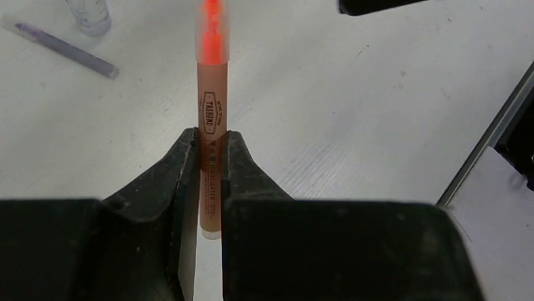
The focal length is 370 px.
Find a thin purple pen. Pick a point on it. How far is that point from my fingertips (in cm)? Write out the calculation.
Where the fingertips would meet: at (213, 139), depth ~ 14.9 cm
Thin purple pen: at (61, 44), depth ~ 34.4 cm
Forward = object depth - fingertip depth = 34.4 - 14.9 = 19.5 cm
Right of the fingertips ~ -15.0 cm
Down from the fingertips ~ -6.7 cm
Distance = sqrt(forward**2 + right**2 + down**2) = sqrt(19.5**2 + (-15.0)**2 + (-6.7)**2) = 25.5 cm
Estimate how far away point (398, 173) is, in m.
0.366
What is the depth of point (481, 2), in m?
0.445
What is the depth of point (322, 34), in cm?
40.0
